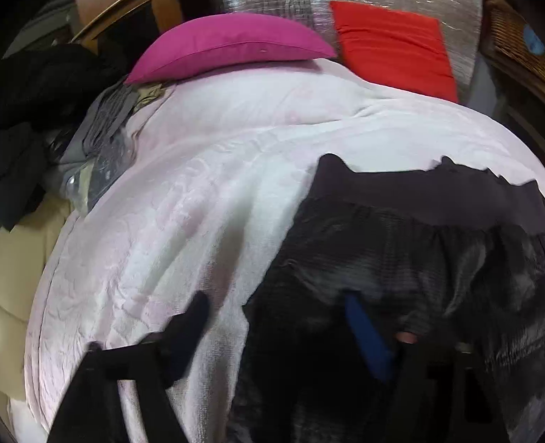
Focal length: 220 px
1. What distance is there between the spot at pixel <121, 173> and the spot at pixel <201, 162>? (in inches)
Around 8.3 inches.
2. What distance is the spot at pixel <112, 123> from the camera at? (in inches)
It's 12.6 inches away.
3. how much farther is the spot at pixel <160, 254> compared to the spot at pixel <395, 266>
(in inches)
The gap is 3.7 inches.
